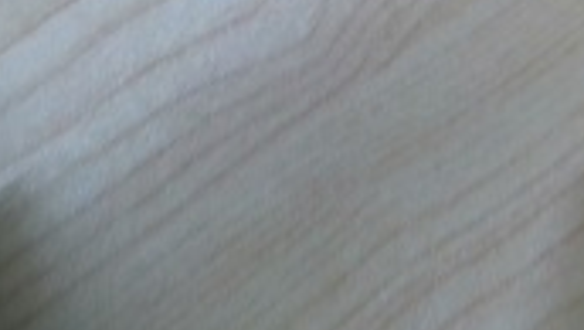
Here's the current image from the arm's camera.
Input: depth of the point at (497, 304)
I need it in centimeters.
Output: Roughly 9.3 cm
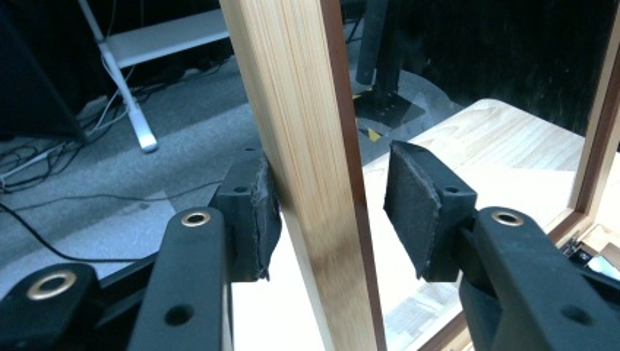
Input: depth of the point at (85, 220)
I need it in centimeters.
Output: Roughly 119.1 cm
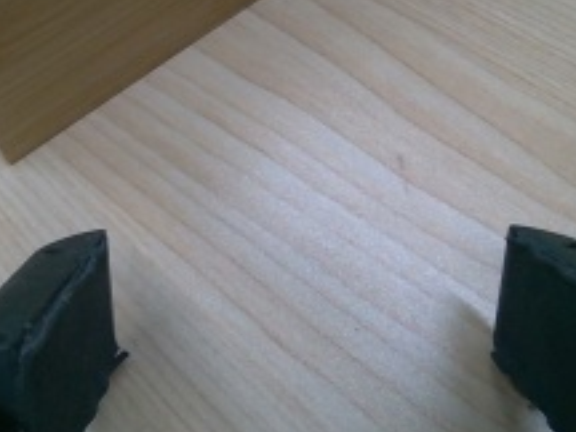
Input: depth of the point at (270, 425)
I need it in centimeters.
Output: Roughly 9.6 cm
